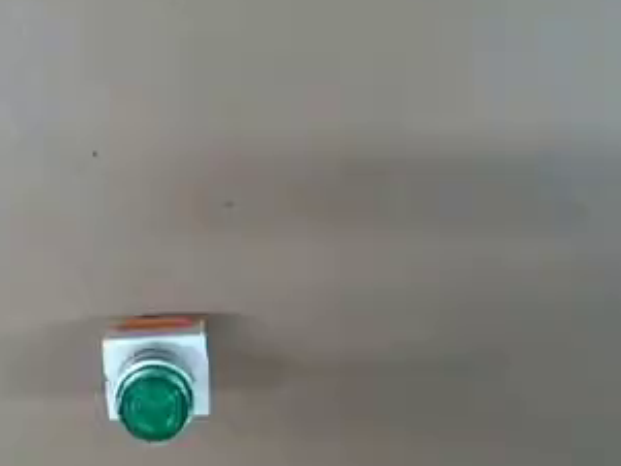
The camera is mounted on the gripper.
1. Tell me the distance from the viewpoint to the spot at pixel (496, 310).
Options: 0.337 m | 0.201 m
0.337 m
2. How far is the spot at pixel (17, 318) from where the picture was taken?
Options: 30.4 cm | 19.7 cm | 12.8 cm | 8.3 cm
30.4 cm
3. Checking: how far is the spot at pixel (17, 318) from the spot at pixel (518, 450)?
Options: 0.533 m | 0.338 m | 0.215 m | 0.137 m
0.215 m
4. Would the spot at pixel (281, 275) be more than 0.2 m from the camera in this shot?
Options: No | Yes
Yes
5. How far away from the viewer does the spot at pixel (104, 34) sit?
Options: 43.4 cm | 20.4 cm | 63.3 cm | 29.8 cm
29.8 cm
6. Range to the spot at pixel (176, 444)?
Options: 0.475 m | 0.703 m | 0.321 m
0.321 m
